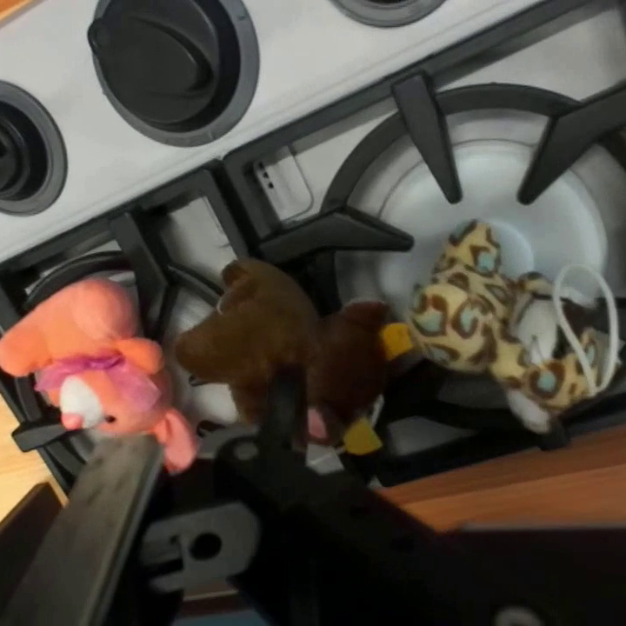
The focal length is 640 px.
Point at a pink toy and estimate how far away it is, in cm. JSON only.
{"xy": [100, 342], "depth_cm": 22.4}
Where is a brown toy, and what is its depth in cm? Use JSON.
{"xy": [264, 321], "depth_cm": 19.3}
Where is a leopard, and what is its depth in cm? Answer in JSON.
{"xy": [464, 321], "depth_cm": 17.6}
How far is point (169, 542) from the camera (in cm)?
9.8
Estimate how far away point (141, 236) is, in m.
0.224
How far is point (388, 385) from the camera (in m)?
0.225
